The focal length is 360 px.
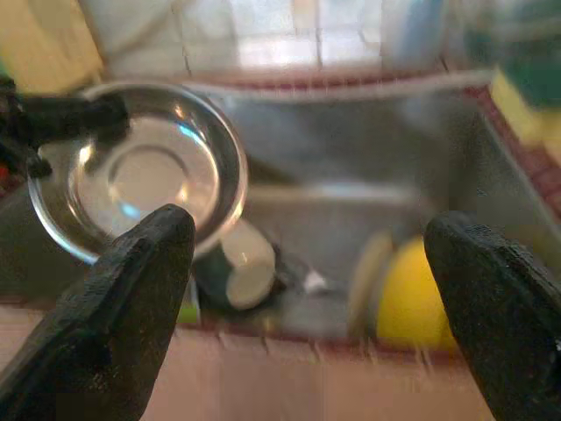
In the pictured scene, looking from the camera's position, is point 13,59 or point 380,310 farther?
point 13,59

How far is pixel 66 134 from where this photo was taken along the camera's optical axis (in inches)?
9.15

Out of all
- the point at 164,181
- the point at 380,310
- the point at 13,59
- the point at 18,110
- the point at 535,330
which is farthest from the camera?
the point at 13,59

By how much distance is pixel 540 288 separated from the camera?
6.3cm

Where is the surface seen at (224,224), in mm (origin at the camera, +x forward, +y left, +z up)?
(251, 40, -14)

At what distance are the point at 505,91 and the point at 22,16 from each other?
18.34 inches

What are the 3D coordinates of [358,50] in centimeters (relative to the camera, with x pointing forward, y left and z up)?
(44.1, -9.7, 19.4)

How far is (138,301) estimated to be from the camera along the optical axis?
66 mm

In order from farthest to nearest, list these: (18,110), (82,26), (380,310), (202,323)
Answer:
(82,26) > (380,310) > (18,110) > (202,323)

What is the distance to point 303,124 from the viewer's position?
422mm

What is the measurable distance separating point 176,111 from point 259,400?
0.23 metres

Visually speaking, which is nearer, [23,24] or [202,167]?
[202,167]

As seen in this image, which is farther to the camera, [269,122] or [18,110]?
[269,122]

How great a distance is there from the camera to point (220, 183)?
0.918 ft

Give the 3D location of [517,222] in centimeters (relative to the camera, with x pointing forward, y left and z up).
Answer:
(23.4, -15.7, -1.1)

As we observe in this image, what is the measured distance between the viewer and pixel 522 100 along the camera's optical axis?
250 mm

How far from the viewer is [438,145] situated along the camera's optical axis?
37.3 centimetres

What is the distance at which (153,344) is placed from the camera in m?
0.07

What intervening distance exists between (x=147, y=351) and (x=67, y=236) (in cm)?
18.1

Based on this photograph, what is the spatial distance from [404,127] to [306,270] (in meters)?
0.19

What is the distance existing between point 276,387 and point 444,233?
3.18 inches

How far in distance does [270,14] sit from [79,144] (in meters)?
0.30

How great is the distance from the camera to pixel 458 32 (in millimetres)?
345
